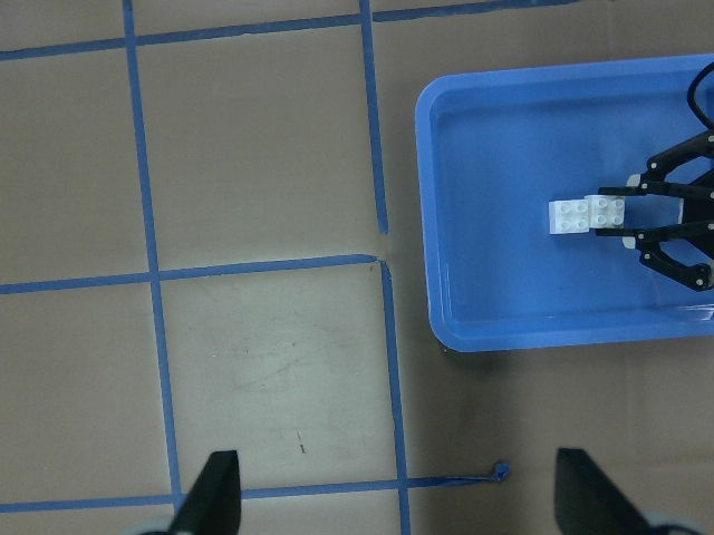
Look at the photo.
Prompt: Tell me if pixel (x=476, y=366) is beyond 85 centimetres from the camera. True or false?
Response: false

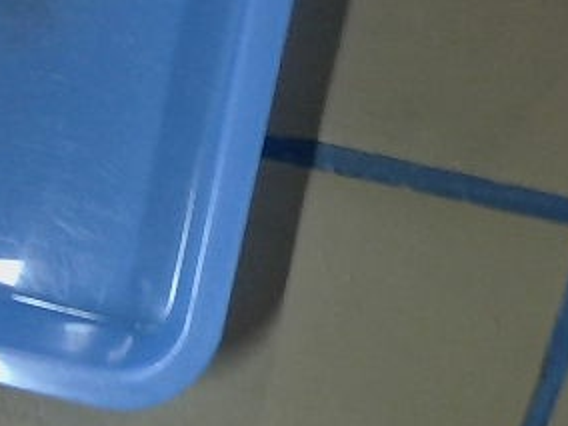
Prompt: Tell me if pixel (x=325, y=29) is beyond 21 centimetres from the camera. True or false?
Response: true

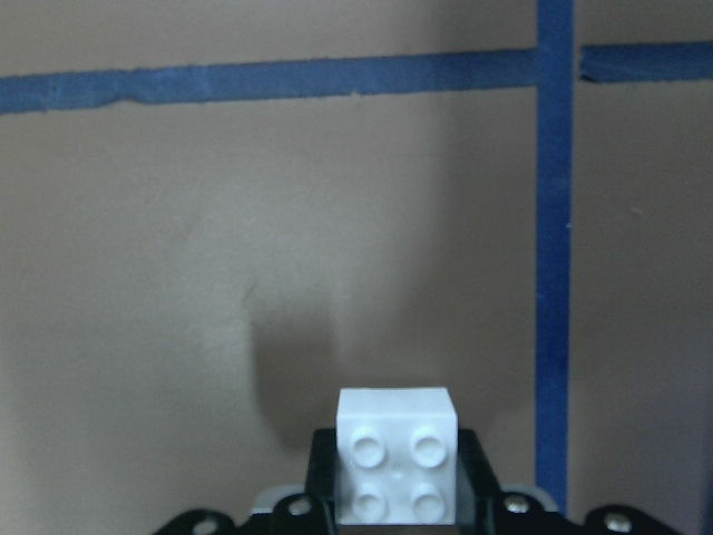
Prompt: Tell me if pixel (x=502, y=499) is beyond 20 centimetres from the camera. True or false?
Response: false

